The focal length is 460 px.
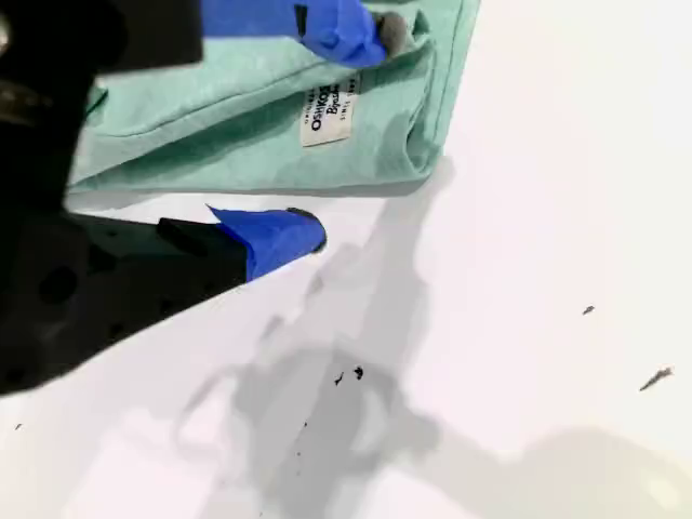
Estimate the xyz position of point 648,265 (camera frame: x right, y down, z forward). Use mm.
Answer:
(64, 4, 109)

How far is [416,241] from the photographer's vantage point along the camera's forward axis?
13.9 centimetres

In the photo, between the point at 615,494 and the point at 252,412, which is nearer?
the point at 615,494

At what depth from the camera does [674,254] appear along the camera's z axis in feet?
0.349

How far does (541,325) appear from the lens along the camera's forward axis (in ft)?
0.383

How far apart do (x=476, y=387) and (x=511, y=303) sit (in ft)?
0.085

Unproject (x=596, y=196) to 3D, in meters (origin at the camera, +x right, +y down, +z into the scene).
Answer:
(0.056, -0.015, 0.117)

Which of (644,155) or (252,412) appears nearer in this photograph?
(644,155)

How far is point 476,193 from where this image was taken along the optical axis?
0.436 feet

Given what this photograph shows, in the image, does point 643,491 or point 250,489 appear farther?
point 250,489

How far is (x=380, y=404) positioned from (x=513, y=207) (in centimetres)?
7.2

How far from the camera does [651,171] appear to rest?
0.368ft

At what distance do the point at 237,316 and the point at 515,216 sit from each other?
10.3cm

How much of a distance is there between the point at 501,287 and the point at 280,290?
0.076m

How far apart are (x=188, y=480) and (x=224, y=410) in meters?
0.029

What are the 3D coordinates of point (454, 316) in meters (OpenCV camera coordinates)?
(0.023, 0.020, 0.128)

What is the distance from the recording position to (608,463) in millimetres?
105

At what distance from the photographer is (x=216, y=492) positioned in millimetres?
156

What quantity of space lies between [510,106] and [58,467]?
0.234m

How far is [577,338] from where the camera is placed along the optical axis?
11.2 cm

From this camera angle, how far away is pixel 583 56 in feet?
0.415
